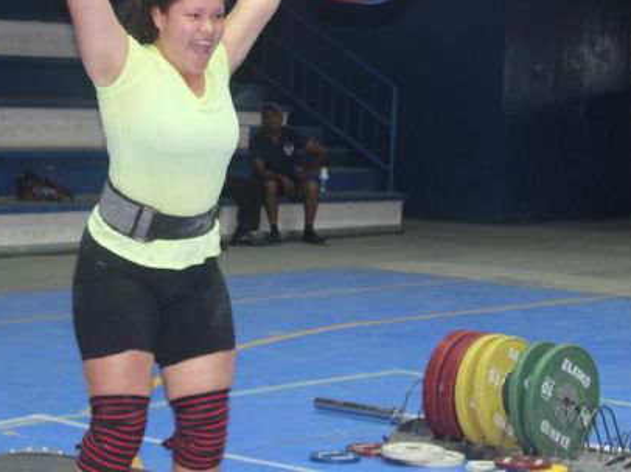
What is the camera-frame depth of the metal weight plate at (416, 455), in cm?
593.0
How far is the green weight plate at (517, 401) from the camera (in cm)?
582.0
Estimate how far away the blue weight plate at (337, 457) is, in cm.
591.4
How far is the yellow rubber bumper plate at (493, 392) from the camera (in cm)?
599.2
